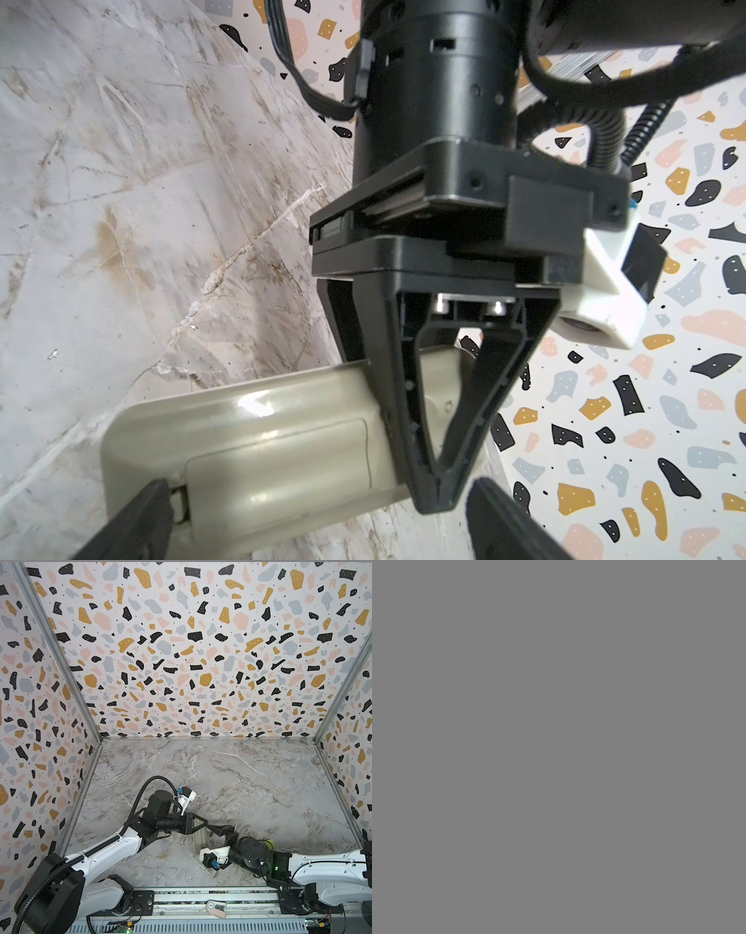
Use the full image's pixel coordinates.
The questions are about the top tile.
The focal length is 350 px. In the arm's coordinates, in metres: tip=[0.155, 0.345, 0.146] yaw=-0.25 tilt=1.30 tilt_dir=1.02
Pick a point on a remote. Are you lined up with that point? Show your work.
Remote: pixel (242, 406)
Spot straight below the gripper: (275, 508)
Offset right in the image ≈ -0.017 m
Offset up in the image ≈ 0.023 m
Image right, in the arm's axes = (cos(yaw), sin(yaw)) = (cos(-0.25), sin(-0.25)) = (0.969, -0.247)
Image up, in the arm's axes = (-sin(yaw), cos(yaw)) = (0.247, 0.969)
Move = offset right × image right + offset up × image up = -0.017 × (0.969, -0.247) + 0.023 × (0.247, 0.969) = (-0.011, 0.026) m
Goal = tip + move = (0.155, 0.345) + (-0.011, 0.026) = (0.144, 0.371) m
Distance to move = √((-0.011)² + 0.026²) = 0.028 m
Lined up (within 0.02 m)? 0.028 ≥ 0.02, so no
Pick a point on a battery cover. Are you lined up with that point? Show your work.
Battery cover: pixel (279, 470)
Spot straight below the gripper: (275, 508)
Offset right in the image ≈ -0.002 m
Offset up in the image ≈ 0.008 m
Image right, in the arm's axes = (cos(yaw), sin(yaw)) = (cos(-0.25), sin(-0.25)) = (0.969, -0.247)
Image up, in the arm's axes = (-sin(yaw), cos(yaw)) = (0.247, 0.969)
Move = offset right × image right + offset up × image up = -0.002 × (0.969, -0.247) + 0.008 × (0.247, 0.969) = (0.000, 0.008) m
Goal = tip + move = (0.155, 0.345) + (0.000, 0.008) = (0.155, 0.353) m
Distance to move = √(0.000² + 0.008²) = 0.008 m
Lined up (within 0.02 m)? 0.008 < 0.02, so yes
